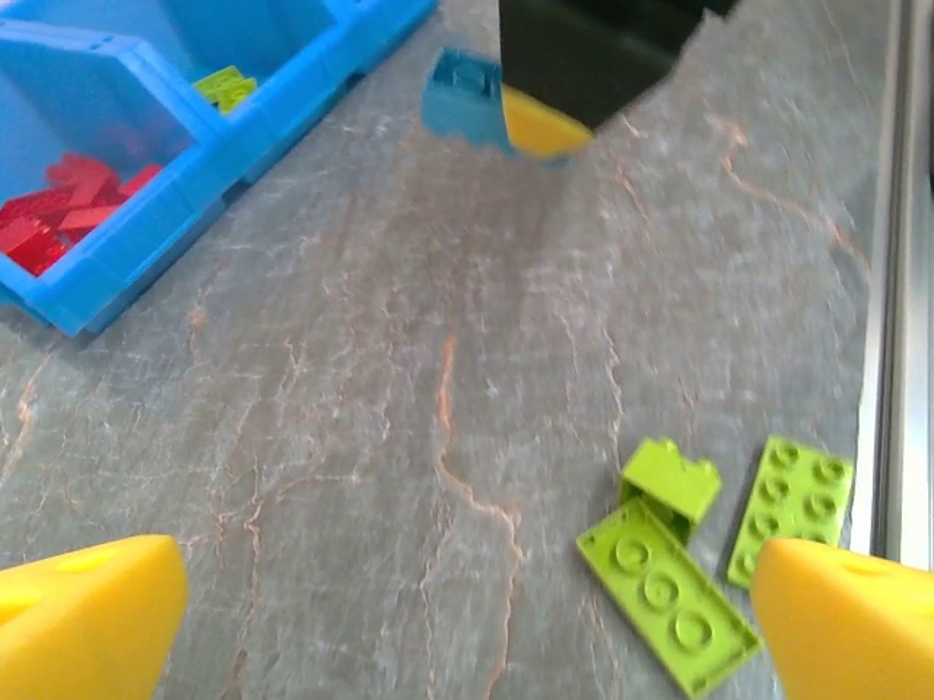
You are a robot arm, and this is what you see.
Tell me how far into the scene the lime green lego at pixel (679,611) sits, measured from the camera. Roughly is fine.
Estimated at 0.21 metres.

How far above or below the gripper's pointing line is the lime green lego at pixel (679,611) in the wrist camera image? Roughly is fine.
0.10 metres down in the wrist view.

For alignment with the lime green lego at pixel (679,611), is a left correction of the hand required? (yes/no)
No.

